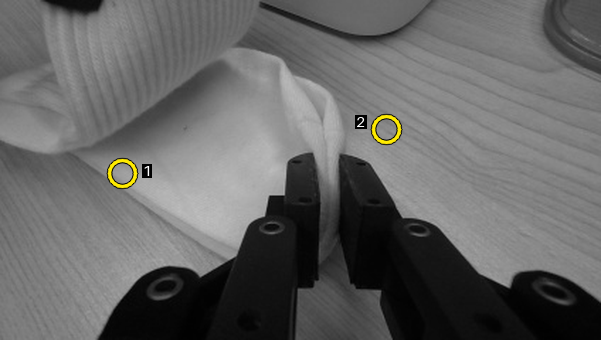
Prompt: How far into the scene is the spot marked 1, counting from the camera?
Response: about 12.8 centimeters

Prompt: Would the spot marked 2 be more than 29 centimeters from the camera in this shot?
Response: nope

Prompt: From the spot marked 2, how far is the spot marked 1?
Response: about 11.4 centimeters

